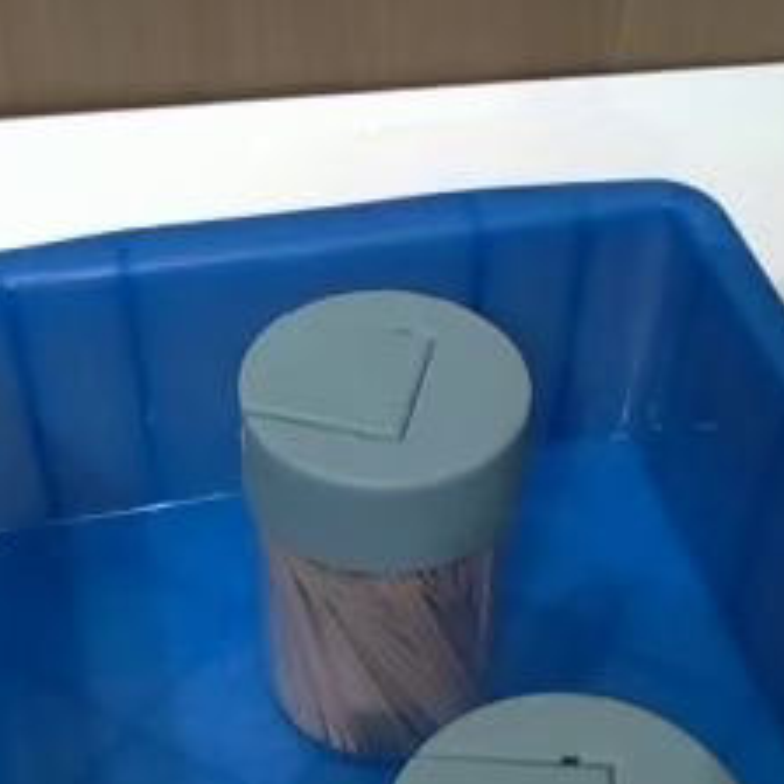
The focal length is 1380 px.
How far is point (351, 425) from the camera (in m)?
0.220
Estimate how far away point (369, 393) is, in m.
0.226
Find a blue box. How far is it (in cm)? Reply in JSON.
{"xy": [61, 736], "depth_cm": 27.4}
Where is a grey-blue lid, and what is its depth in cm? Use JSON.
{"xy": [386, 400], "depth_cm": 22.5}
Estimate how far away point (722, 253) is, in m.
0.287
